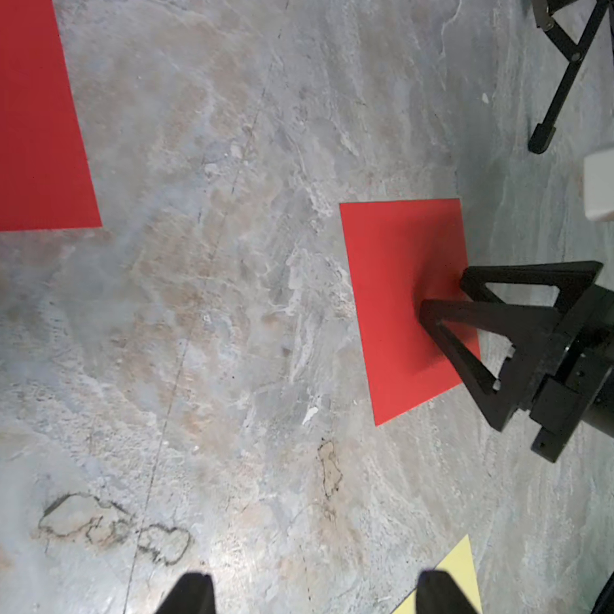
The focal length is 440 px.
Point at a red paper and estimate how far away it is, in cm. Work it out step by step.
Pixel: (403, 239)
Endpoints: (399, 201), (430, 398)
Apparent span = √((430 - 399)² + (398 - 201)²) = 199 px
Real span ≈ 12.0 cm
Distance from the camera = focal length × real span / apparent span = 440 × 12.0 / 199 = 26.5 cm
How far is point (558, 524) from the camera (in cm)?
40.7
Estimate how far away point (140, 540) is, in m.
0.172
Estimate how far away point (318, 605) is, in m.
0.225
